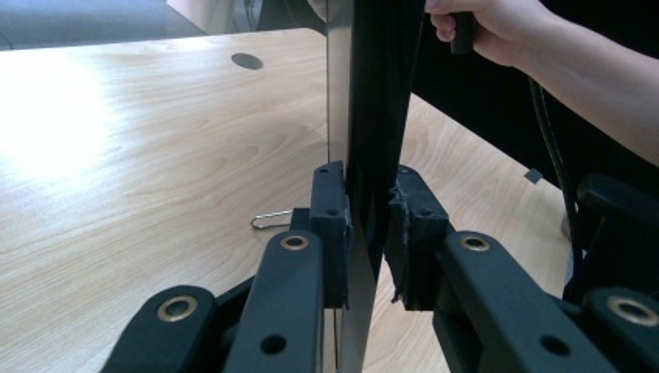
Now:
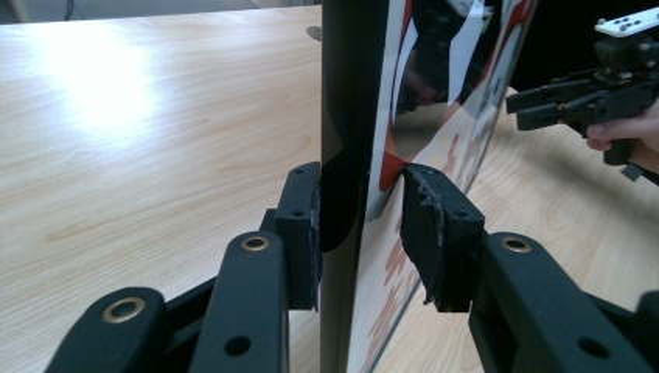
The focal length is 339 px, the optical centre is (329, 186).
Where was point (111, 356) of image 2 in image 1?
on the gripper
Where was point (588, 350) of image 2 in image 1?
on the gripper
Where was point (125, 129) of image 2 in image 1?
[25, 161]
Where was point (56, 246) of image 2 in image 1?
out of view
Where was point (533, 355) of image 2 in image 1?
on the gripper
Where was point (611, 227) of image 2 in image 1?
[512, 226]
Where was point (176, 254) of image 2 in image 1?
[73, 280]
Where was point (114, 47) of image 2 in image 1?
[19, 78]
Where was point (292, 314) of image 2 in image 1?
hidden
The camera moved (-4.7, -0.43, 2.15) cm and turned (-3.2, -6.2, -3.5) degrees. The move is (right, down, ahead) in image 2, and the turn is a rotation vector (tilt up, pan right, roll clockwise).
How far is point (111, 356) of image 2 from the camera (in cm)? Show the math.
Same point in image 1: it moves with the camera, so can't triangulate
Depth by eye ≈ 4.9 cm
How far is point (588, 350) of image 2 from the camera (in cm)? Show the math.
Same point in image 1: it moves with the camera, so can't triangulate
Depth by eye ≈ 5.0 cm
